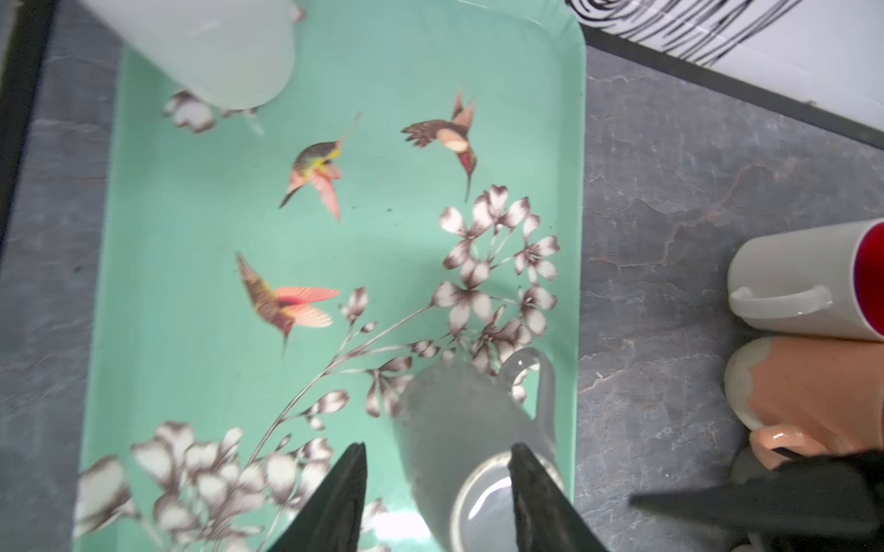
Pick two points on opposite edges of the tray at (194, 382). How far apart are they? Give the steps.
True size ≈ 32.9 cm
Edges: (101, 270), (579, 281)
Apparent size = √((579 − 101)² + (281 − 270)²) = 478 px
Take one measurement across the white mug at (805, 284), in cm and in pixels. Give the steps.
True size ≈ 7.9 cm
Edges: (805, 229), (805, 334)
Apparent size = 334 − 229 = 105 px
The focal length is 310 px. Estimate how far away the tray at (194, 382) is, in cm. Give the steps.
Distance = focal length × true size / apparent size = 310 × 32.9 / 478 = 21.3 cm
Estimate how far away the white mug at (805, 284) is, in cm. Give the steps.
Distance = focal length × true size / apparent size = 310 × 7.9 / 105 = 23.3 cm
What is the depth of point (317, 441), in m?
0.21
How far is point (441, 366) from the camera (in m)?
0.23
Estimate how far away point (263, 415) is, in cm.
20.3
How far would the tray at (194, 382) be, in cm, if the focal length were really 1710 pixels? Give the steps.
Distance = focal length × true size / apparent size = 1710 × 32.9 / 478 = 117.7 cm
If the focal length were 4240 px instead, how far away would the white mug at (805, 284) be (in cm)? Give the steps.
Distance = focal length × true size / apparent size = 4240 × 7.9 / 105 = 319.0 cm
